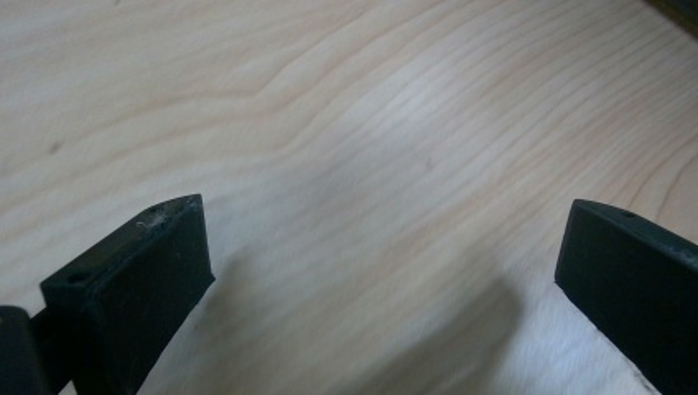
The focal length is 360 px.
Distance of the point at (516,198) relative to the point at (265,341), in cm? 8.9cm
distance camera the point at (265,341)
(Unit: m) 0.096m
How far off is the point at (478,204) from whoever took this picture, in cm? 11.6cm
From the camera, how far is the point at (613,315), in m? 0.072m
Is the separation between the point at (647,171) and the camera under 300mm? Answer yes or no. Yes
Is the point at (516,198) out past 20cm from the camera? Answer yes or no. No
